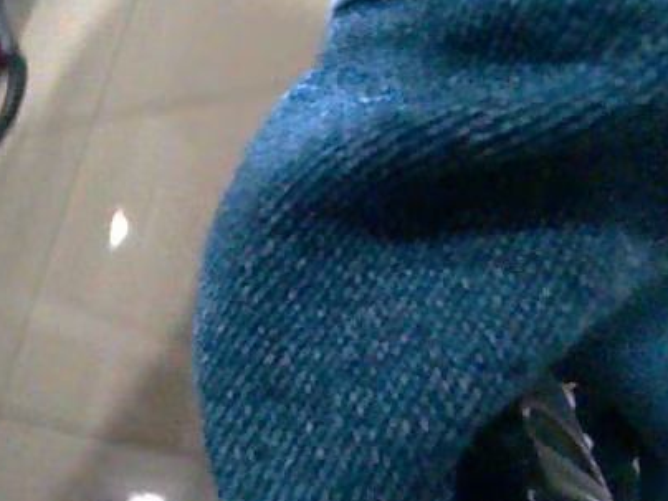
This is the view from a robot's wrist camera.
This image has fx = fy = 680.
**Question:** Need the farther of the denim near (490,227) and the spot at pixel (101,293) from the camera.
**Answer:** spot at pixel (101,293)

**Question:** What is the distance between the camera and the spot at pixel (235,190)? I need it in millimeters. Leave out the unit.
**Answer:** 61

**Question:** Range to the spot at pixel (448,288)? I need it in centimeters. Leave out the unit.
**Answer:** 5.7

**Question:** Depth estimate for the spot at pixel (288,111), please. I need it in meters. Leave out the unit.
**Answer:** 0.063

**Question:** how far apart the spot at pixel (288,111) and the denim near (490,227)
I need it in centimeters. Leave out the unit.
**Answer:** 2.2

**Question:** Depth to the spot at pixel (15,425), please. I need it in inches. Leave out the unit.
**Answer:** 42.3

